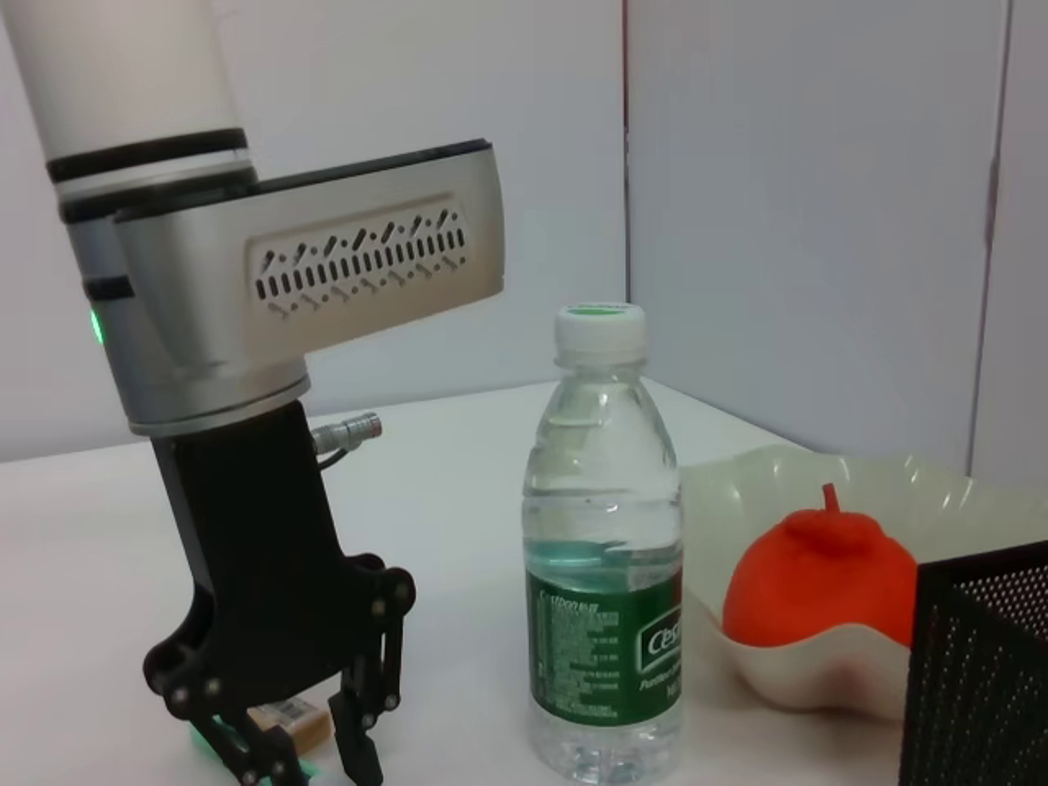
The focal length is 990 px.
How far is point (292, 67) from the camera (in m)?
0.783
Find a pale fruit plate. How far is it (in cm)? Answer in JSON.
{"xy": [944, 514], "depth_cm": 51.5}
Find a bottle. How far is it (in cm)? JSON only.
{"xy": [601, 482], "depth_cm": 34.6}
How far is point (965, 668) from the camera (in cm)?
28.2
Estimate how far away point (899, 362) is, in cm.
63.4
